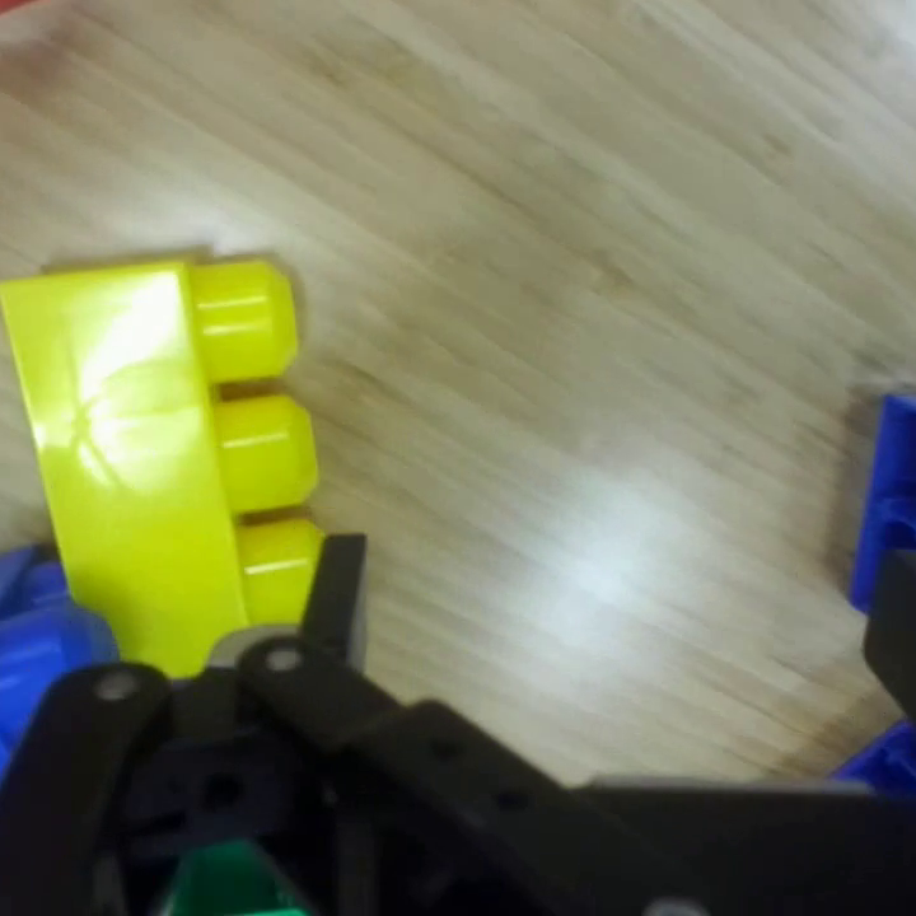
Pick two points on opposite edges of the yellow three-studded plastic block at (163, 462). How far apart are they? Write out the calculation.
Real span ≈ 5.7 cm
Opposite edges: (44, 490), (311, 428)
Span in the image = √((311 − 44)² + (490 − 428)²) = 274 px
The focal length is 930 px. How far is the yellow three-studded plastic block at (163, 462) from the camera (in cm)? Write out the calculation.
Depth = focal length × real span ÷ span in the image = 930 × 5.7 ÷ 274 = 19.3 cm
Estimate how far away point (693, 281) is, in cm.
23.5
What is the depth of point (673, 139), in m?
0.223
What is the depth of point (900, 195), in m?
0.236
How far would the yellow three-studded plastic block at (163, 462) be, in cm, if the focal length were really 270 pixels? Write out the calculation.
Depth = focal length × real span ÷ span in the image = 270 × 5.7 ÷ 274 = 5.6 cm
